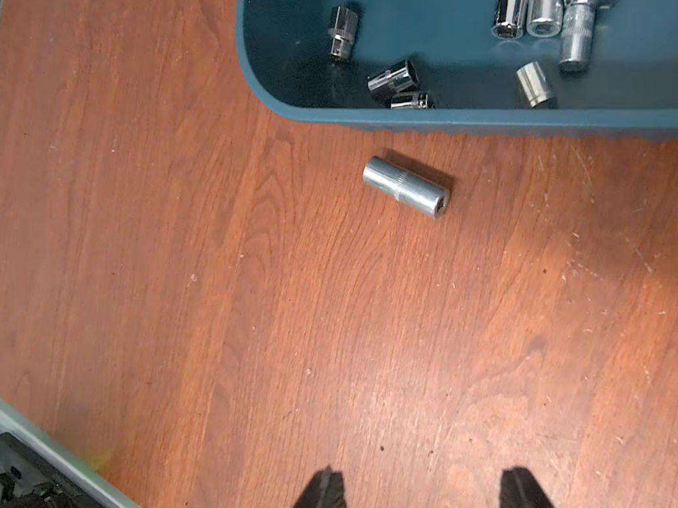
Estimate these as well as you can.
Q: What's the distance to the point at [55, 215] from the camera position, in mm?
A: 425 millimetres
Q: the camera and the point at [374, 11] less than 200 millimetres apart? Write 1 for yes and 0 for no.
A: 0
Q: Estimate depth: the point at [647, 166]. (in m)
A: 0.174 metres
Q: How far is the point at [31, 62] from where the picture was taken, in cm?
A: 45.2 centimetres
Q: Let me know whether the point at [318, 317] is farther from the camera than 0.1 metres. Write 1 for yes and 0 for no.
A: 1
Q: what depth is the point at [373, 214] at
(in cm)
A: 25.4 centimetres
